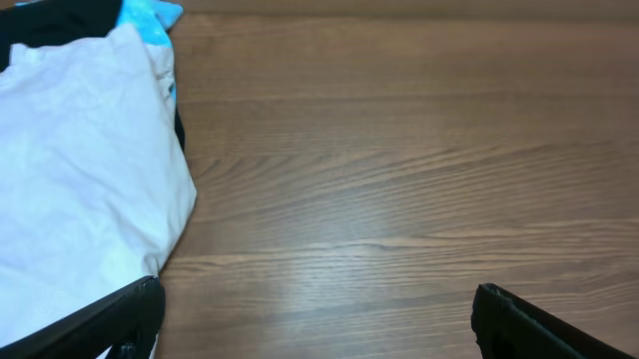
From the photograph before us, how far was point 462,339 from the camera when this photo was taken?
1.213ft

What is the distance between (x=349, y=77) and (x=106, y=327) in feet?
1.54

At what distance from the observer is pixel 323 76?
486 mm

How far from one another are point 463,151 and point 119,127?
442mm

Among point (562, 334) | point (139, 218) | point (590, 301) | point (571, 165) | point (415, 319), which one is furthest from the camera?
point (571, 165)

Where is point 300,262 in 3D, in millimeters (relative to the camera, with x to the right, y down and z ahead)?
(-24, 96, 380)

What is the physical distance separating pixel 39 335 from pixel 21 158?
0.35 metres

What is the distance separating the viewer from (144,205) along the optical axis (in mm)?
328

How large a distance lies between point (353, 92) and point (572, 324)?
410 mm

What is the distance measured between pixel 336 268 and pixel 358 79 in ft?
0.93

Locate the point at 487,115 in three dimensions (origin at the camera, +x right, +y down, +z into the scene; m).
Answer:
(0.258, -0.101, 0.497)

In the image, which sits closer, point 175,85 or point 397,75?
point 175,85

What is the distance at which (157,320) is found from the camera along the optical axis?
9.2 cm

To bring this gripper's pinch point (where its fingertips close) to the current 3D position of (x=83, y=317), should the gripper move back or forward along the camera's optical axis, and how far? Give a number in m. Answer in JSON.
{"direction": "back", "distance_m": 0.028}

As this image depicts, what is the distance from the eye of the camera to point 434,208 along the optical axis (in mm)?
427

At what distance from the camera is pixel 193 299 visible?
1.153 ft

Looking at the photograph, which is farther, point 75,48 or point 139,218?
point 75,48

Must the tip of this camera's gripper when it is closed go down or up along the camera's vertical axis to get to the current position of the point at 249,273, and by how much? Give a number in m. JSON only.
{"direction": "down", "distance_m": 0.072}

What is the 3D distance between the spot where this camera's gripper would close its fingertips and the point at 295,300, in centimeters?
28.8

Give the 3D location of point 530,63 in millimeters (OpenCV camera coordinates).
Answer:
(361, -202, 550)

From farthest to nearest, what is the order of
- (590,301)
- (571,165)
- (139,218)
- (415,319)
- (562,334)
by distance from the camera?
1. (571,165)
2. (590,301)
3. (415,319)
4. (139,218)
5. (562,334)

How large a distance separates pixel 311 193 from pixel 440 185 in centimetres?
17.8

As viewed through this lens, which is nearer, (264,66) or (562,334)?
(562,334)

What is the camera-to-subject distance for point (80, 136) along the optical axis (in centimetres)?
33.8

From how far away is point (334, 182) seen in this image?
0.42m

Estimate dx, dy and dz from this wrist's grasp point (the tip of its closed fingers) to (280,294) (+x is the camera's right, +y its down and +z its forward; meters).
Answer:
(-0.044, 0.095, 0.269)

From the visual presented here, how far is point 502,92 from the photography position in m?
0.52
